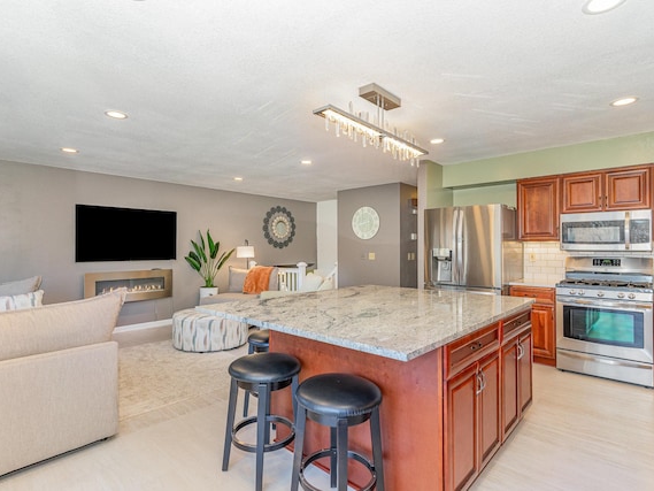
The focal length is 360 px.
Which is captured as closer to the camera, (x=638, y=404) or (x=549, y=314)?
(x=638, y=404)

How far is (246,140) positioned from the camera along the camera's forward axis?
3.72 m

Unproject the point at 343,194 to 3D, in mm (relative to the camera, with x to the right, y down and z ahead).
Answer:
(314, -988, 7065)

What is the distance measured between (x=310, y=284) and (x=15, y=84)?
136 inches

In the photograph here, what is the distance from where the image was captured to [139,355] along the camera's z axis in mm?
4271

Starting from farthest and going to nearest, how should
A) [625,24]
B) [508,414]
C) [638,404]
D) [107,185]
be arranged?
1. [107,185]
2. [638,404]
3. [508,414]
4. [625,24]

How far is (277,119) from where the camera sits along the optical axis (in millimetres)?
3102

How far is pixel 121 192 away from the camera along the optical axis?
550 centimetres

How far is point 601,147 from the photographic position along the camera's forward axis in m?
3.75

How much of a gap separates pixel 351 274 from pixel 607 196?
14.0 feet

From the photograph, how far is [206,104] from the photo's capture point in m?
2.77

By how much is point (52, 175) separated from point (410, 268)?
18.7 feet

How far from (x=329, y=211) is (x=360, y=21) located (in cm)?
680

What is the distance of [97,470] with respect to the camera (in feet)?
6.99

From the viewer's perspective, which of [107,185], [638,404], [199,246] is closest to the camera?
[638,404]

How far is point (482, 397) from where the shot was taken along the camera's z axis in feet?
6.50

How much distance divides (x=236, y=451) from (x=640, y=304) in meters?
3.68

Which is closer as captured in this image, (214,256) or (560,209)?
(560,209)

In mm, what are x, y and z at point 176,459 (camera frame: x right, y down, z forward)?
(-935, 1328, 2239)

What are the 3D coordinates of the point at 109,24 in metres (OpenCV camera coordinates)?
(-1.07, -1.09, 1.77)

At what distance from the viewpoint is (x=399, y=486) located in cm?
176

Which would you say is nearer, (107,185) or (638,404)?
(638,404)

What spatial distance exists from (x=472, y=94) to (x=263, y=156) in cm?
251
